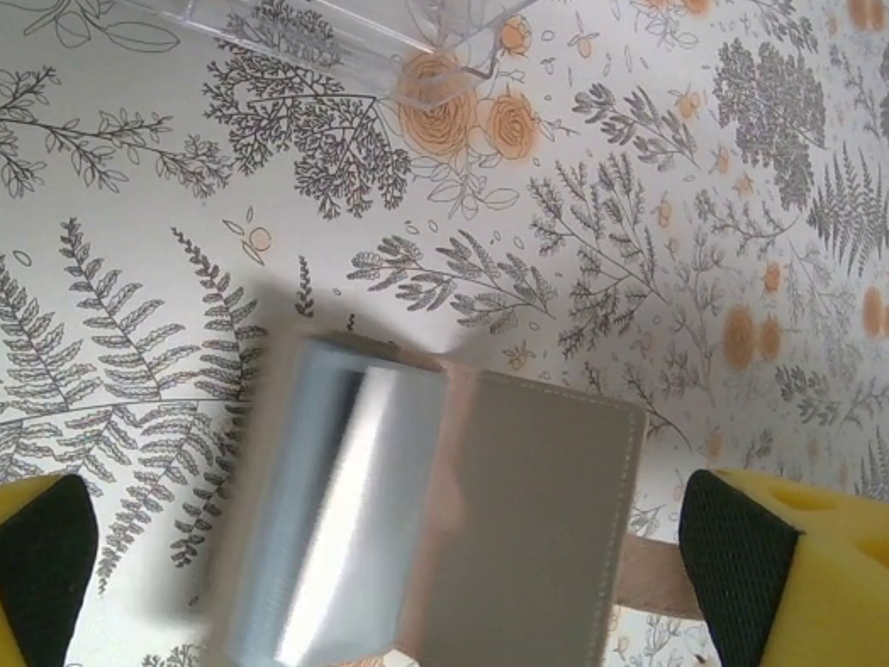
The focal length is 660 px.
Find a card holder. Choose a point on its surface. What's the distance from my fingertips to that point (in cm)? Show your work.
Where the fingertips would meet: at (386, 502), depth ≈ 9.4 cm
Card holder: at (504, 516), depth ≈ 22.0 cm
Ahead = object depth − fingertip depth = 22.0 − 9.4 = 12.6 cm
Right of the fingertips ≈ 4.2 cm
Down from the fingertips ≈ 5.1 cm
Total distance = √(ahead² + right² + down²) = √(12.6² + 4.2² + 5.1²) = 14.2 cm
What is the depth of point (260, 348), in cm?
21.0
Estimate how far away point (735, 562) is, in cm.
8.0
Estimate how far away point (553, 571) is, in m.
0.206
